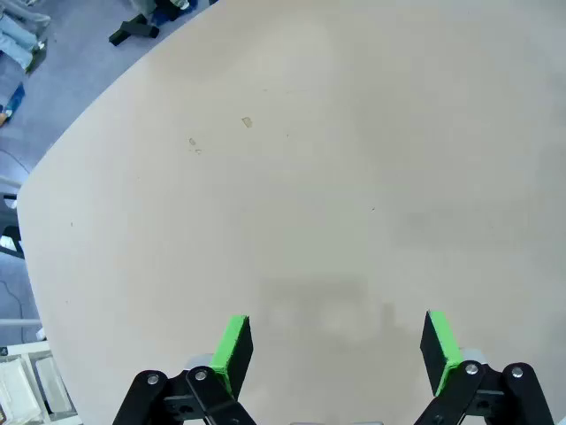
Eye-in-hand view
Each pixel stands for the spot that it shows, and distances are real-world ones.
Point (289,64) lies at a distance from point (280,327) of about 23.7 centimetres.
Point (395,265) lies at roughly 22.9 centimetres from the camera.
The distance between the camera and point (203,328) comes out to 26.2 centimetres.
